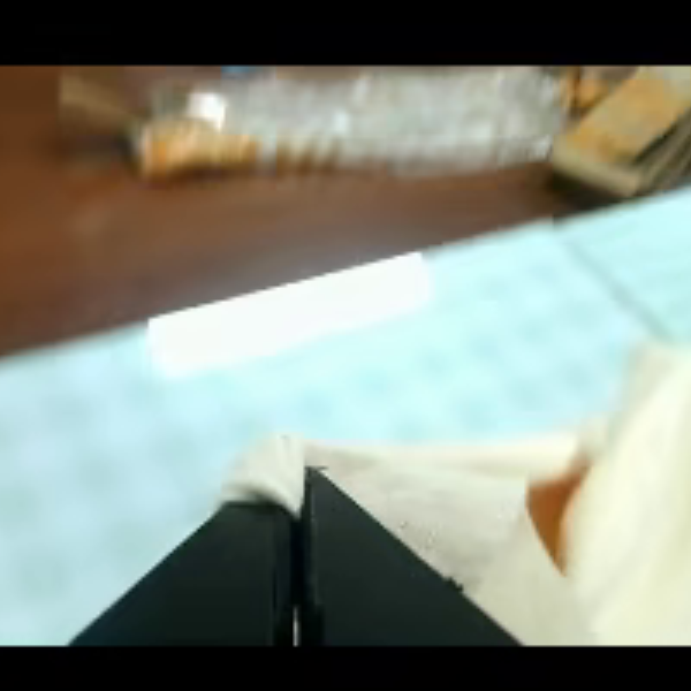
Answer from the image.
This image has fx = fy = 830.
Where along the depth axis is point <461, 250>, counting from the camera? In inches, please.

41.6 in.

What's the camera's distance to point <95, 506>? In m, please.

0.705 m.

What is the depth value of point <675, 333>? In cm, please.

105.6 cm.

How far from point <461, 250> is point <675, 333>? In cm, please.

28.5 cm.

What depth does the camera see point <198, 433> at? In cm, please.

78.2 cm.

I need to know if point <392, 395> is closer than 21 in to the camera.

No.

